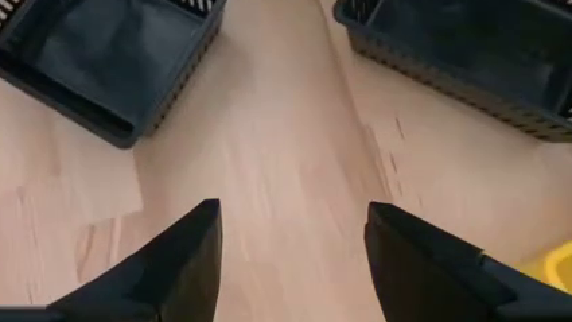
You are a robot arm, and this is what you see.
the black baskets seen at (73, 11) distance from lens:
275 millimeters
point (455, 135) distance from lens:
263 millimeters
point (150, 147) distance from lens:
259 millimeters
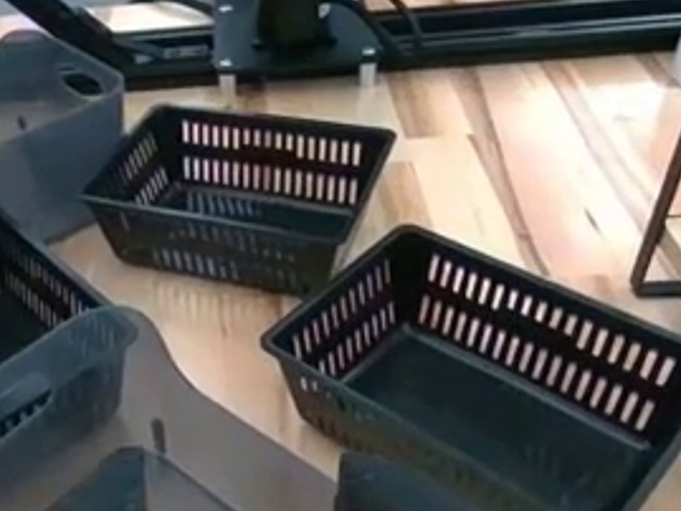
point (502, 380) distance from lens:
411 millimeters
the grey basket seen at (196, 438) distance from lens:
347 millimeters
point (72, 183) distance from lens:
478 millimeters
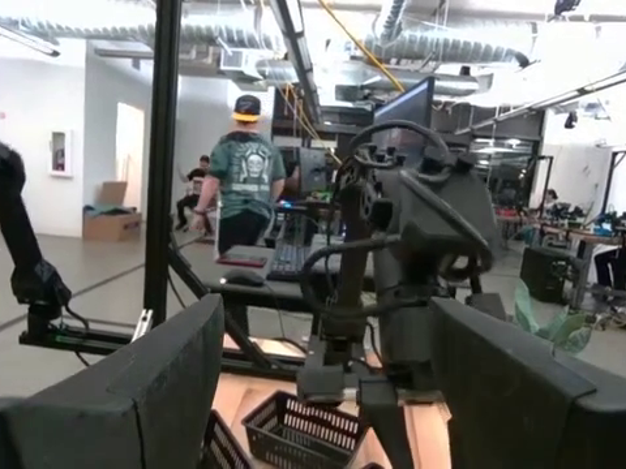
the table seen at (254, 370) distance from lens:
802 millimeters
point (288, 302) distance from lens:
1165 millimeters
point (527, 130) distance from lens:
5578 millimeters
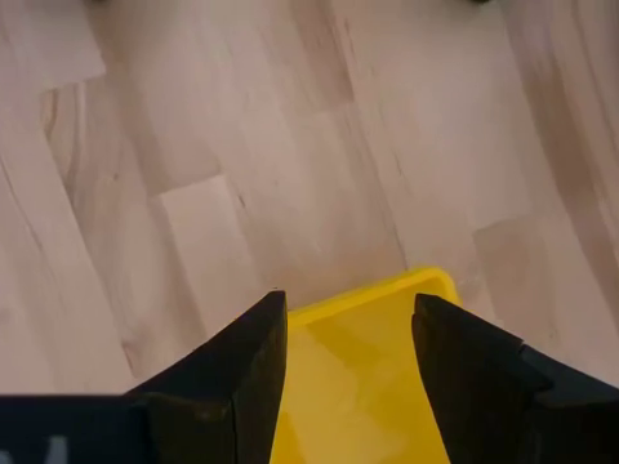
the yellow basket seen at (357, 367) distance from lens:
264 millimeters
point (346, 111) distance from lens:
260 millimeters
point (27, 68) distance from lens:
245 millimeters
